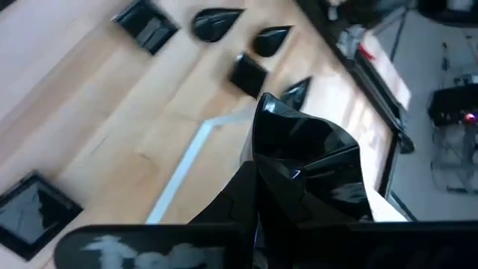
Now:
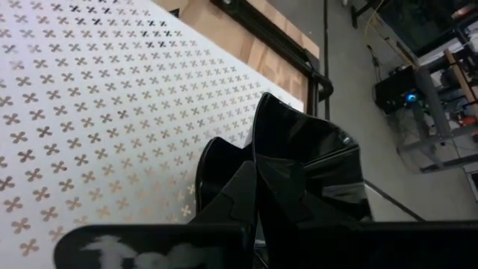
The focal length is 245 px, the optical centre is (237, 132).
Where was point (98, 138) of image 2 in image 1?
out of view
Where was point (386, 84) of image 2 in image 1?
[447, 95]
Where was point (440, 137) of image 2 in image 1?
out of view
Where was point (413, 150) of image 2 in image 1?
[449, 170]
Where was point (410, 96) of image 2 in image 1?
[469, 116]
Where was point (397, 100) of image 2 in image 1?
[453, 115]
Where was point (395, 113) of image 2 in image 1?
[445, 127]
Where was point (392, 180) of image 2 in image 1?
[415, 194]
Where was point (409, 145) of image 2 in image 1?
[447, 164]
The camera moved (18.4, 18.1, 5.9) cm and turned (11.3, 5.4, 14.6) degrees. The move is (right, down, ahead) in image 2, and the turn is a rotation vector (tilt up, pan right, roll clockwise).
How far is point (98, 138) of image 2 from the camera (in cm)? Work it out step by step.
Same point in image 1: out of view, so can't triangulate
Estimated depth ≈ 15.4 cm
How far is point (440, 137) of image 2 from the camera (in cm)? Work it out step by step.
Same point in image 1: out of view, so can't triangulate
Estimated depth ≈ 259.2 cm
